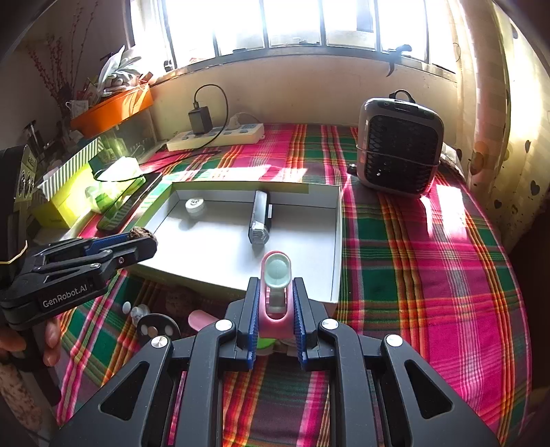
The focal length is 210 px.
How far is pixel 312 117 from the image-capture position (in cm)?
49.9

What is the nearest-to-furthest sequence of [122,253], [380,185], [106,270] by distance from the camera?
[106,270] < [122,253] < [380,185]

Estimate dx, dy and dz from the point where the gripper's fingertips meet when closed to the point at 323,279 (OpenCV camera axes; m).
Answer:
(0.047, 0.011, 0.065)

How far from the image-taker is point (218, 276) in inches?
8.26

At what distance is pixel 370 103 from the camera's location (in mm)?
212

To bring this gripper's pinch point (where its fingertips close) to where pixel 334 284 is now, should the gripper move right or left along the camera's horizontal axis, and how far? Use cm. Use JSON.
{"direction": "right", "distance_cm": 4.8}

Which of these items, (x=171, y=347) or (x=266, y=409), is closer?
(x=171, y=347)

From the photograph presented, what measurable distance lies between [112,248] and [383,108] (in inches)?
12.22

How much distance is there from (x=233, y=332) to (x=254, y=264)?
0.14 metres

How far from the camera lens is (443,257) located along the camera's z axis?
19.0cm

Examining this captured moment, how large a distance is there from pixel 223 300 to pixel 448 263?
0.25 metres

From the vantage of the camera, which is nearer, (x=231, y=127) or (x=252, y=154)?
(x=252, y=154)

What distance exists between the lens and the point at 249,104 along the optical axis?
50.1 centimetres

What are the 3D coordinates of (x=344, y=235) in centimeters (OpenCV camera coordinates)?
(8.2, 0.6, 23.4)

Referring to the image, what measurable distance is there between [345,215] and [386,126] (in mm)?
128

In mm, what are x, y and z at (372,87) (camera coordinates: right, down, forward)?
(247, -354, 395)

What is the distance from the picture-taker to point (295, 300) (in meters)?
0.10

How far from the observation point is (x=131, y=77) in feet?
1.13

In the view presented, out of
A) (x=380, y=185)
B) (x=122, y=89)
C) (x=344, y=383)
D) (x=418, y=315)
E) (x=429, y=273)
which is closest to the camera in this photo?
(x=344, y=383)

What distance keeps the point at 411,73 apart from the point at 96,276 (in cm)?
66.1

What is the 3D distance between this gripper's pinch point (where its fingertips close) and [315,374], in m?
0.08

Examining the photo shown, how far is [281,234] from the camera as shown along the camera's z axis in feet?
0.79

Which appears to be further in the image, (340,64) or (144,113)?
(144,113)

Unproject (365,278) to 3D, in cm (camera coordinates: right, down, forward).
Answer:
(9.1, 4.8, 19.1)

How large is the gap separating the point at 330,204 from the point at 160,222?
0.24 meters

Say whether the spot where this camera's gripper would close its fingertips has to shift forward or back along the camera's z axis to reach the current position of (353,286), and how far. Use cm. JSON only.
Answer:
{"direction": "forward", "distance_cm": 5.8}

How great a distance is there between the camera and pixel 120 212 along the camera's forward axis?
1.044ft
